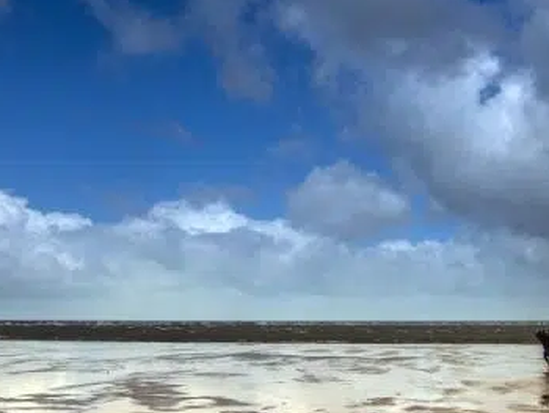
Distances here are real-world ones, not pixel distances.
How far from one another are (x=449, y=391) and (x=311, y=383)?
636 cm

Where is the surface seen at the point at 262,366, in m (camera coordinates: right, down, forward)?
(-0.57, 9.15, 45.27)

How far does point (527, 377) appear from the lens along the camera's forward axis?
36.4m

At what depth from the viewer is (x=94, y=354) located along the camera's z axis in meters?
61.2

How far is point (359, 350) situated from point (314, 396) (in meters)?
35.2

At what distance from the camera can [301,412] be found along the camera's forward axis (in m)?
24.4

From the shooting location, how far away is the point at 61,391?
1249 inches

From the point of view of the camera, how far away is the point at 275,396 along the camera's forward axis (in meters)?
29.0

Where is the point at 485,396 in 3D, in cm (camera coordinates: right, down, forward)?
(769, 693, 2823)

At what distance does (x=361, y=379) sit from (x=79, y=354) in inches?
1215

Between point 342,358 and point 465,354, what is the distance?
36.2ft

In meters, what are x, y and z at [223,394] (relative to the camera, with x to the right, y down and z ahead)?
(-1.82, 7.02, 29.70)

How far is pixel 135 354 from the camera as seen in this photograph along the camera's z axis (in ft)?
201

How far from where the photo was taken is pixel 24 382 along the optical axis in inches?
1419

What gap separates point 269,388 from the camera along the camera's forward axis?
32020 mm

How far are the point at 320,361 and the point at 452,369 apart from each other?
9591 mm

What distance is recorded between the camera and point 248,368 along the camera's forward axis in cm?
4415
